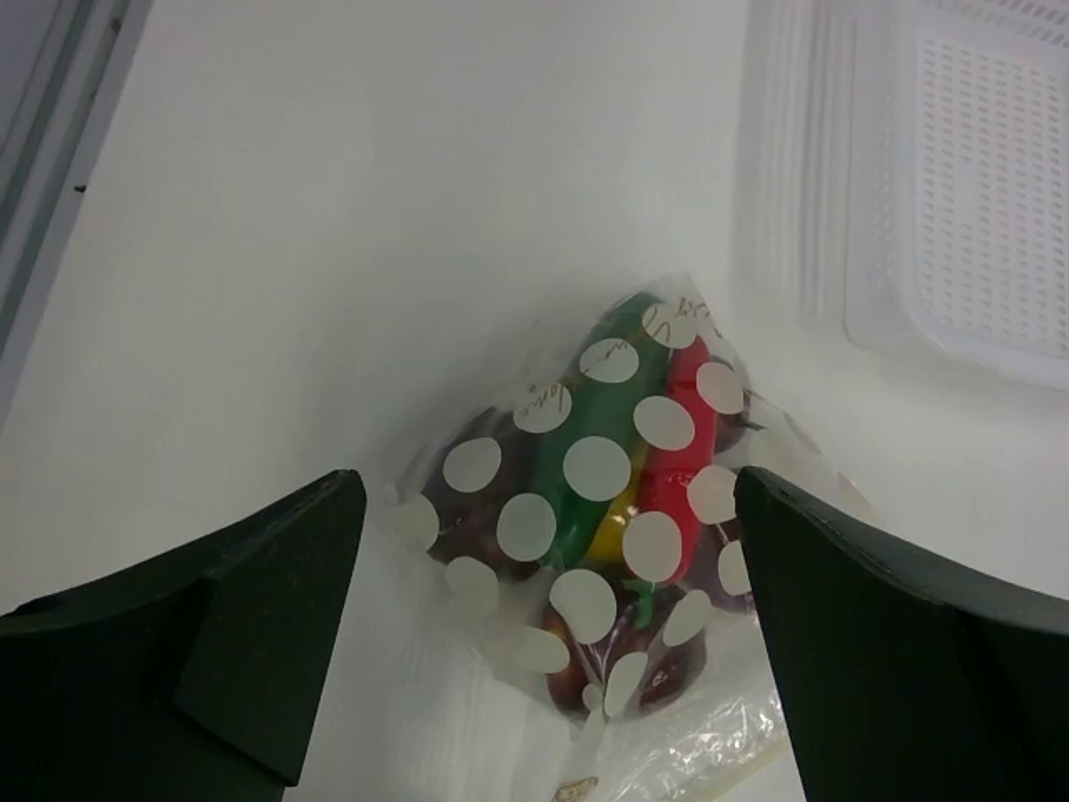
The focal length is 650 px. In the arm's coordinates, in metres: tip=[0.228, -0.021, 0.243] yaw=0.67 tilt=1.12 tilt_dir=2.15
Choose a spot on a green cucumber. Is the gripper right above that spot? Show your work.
Green cucumber: pixel (605, 418)
Going straight down, the gripper lands at: (485, 522)
Offset right in the image ~ 0.052 m
Offset up in the image ~ 0.046 m
Image right, in the arm's axes = (cos(yaw), sin(yaw)) = (cos(0.67), sin(0.67)) = (0.784, 0.621)
Image up, in the arm's axes = (-sin(yaw), cos(yaw)) = (-0.621, 0.784)
Move = offset right * image right + offset up * image up = 0.052 * (0.784, 0.621) + 0.046 * (-0.621, 0.784) = (0.012, 0.068) m
Target = tip + move = (0.228, -0.021) + (0.012, 0.068) = (0.240, 0.047) m
Length of the move = sqrt(0.012**2 + 0.068**2) = 0.069 m
Lined up (within 0.02 m)? 0.069 >= 0.02, so no
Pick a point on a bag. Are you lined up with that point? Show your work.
Bag: pixel (585, 552)
Going straight down, the gripper lands at: (485, 522)
Offset right in the image ~ 0.041 m
Offset up in the image ~ -0.013 m
Image right, in the arm's axes = (cos(yaw), sin(yaw)) = (cos(0.67), sin(0.67)) = (0.784, 0.621)
Image up, in the arm's axes = (-sin(yaw), cos(yaw)) = (-0.621, 0.784)
Move = offset right * image right + offset up * image up = 0.041 * (0.784, 0.621) + (-0.013) * (-0.621, 0.784) = (0.040, 0.015) m
Target = tip + move = (0.228, -0.021) + (0.040, 0.015) = (0.268, -0.006) m
Length of the move = sqrt(0.040**2 + 0.015**2) = 0.043 m
Lined up (within 0.02 m)? 0.043 >= 0.02, so no
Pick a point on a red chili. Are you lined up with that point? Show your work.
Red chili: pixel (702, 438)
Going straight down, the gripper lands at: (485, 522)
Offset right in the image ~ 0.098 m
Offset up in the image ~ 0.038 m
Image right, in the arm's axes = (cos(yaw), sin(yaw)) = (cos(0.67), sin(0.67)) = (0.784, 0.621)
Image up, in the arm's axes = (-sin(yaw), cos(yaw)) = (-0.621, 0.784)
Move = offset right * image right + offset up * image up = 0.098 * (0.784, 0.621) + 0.038 * (-0.621, 0.784) = (0.053, 0.091) m
Target = tip + move = (0.228, -0.021) + (0.053, 0.091) = (0.281, 0.070) m
Length of the move = sqrt(0.053**2 + 0.091**2) = 0.105 m
Lined up (within 0.02 m)? 0.105 >= 0.02, so no
